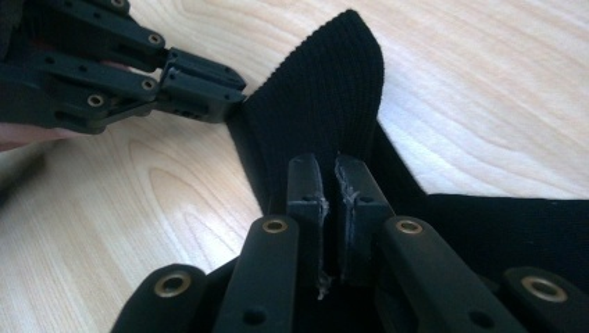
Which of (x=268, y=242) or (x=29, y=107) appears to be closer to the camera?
(x=268, y=242)

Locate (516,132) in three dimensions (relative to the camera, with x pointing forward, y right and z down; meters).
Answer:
(0.137, 0.101, -0.015)

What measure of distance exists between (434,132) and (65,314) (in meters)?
0.21

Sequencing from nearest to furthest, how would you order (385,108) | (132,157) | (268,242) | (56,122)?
(268,242), (56,122), (385,108), (132,157)

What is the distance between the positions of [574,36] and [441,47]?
5.9cm

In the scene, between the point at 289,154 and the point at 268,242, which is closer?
the point at 268,242

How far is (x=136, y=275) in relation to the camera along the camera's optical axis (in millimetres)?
158

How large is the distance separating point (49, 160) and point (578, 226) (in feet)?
0.91

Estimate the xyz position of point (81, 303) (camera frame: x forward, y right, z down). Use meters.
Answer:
(0.160, -0.114, 0.073)

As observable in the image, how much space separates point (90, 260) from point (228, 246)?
0.08 meters

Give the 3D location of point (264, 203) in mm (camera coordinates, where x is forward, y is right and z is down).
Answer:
(146, -14, 18)

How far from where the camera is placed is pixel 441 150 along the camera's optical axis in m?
0.14

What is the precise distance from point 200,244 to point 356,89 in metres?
0.11

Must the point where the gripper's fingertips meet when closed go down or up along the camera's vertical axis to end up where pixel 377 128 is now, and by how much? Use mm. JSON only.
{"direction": "up", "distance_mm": 26}

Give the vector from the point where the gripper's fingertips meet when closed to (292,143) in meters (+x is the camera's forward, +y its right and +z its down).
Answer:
(0.017, -0.010, -0.016)

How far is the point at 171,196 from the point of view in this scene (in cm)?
16.9

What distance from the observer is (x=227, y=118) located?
0.17 m

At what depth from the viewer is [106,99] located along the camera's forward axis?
0.402ft

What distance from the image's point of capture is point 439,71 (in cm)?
15.6

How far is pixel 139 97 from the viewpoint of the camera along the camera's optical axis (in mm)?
128

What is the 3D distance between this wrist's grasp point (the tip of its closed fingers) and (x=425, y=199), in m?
0.05

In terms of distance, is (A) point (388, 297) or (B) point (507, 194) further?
(B) point (507, 194)

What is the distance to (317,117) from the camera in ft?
0.38

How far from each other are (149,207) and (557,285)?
0.571 ft

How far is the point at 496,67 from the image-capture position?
0.15 metres

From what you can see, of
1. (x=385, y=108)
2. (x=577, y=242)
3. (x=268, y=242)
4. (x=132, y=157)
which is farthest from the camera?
(x=132, y=157)

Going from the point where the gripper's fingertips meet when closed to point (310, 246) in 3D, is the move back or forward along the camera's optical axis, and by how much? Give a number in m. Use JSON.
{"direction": "back", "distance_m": 0.033}
